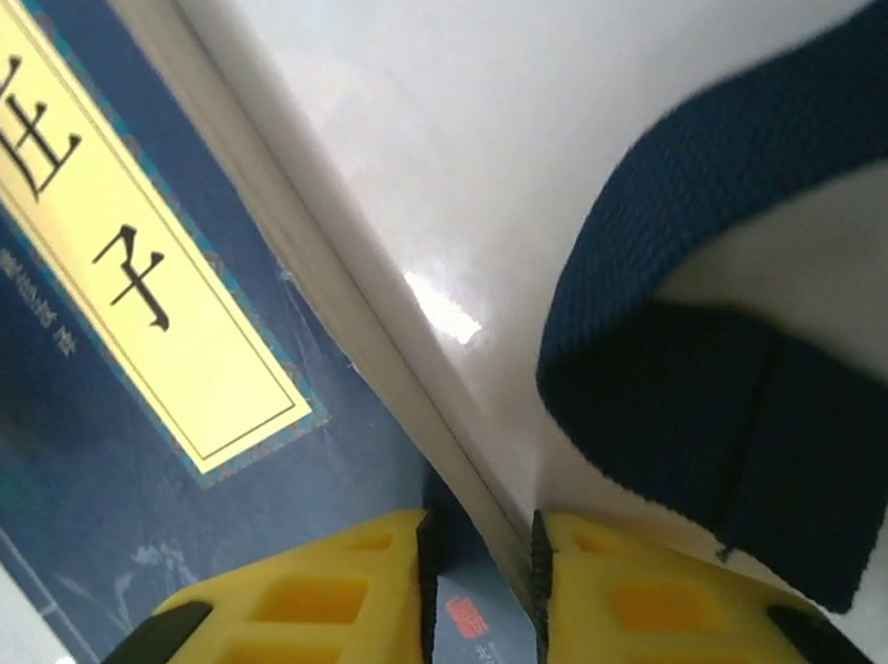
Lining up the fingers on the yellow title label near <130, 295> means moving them 6.0 cm to the left and 3.2 cm up.
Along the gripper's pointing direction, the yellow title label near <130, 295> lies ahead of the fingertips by 2.3 cm.
